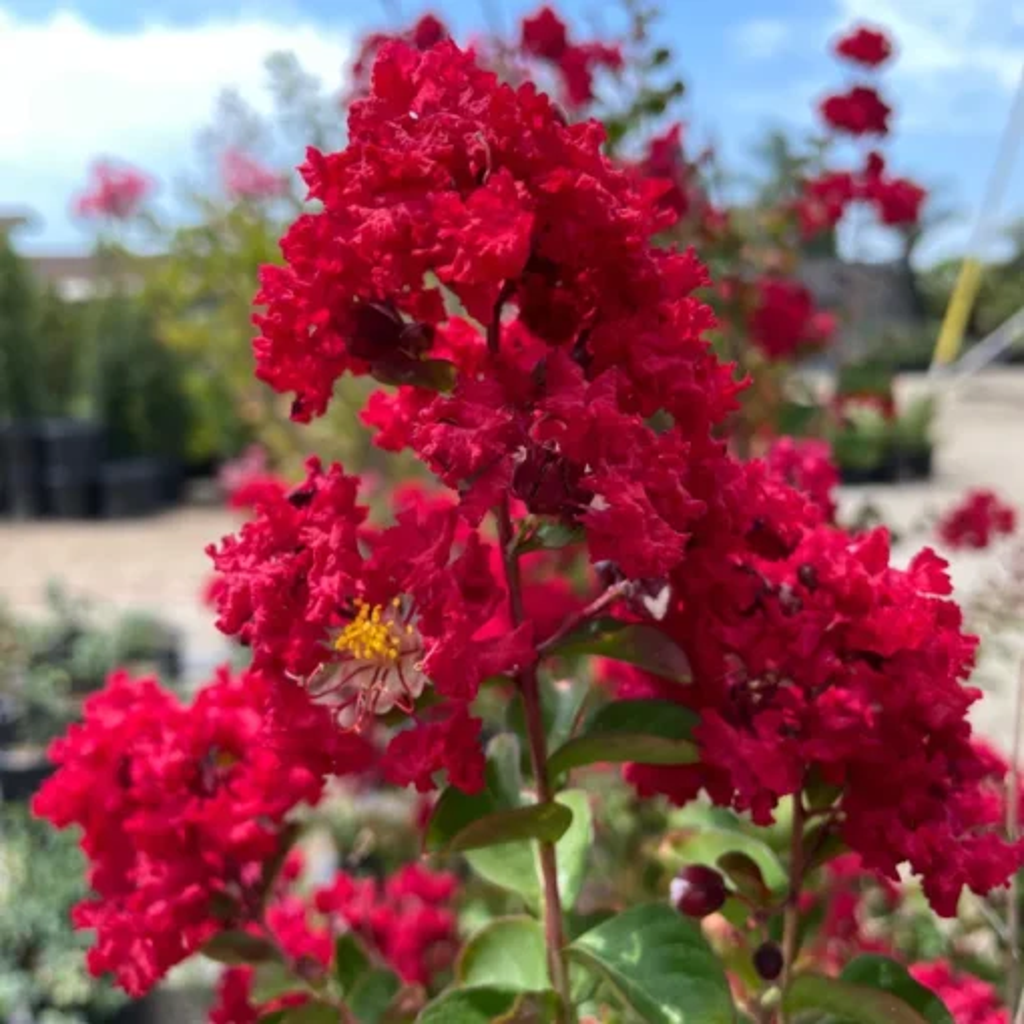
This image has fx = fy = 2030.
<question>How far is the green stem seen at [541, 776] to the green leaf seen at [631, 737]?</question>
<answer>25 mm.</answer>
<question>Ignore everything else; how wide is the red crape myrtle flower cluster seen at [177, 814]?
A) 78 mm
B) 37 mm</question>
<answer>A) 78 mm</answer>
<question>Could you estimate how far the green stem seen at [541, 776] is from the camera?
A) 435 mm
B) 267 mm</question>
<answer>A) 435 mm</answer>
<question>Find the distance between the red crape myrtle flower cluster seen at [177, 814] and the camera.
A) 2148 mm
B) 477 mm
C) 1013 mm</question>
<answer>B) 477 mm</answer>
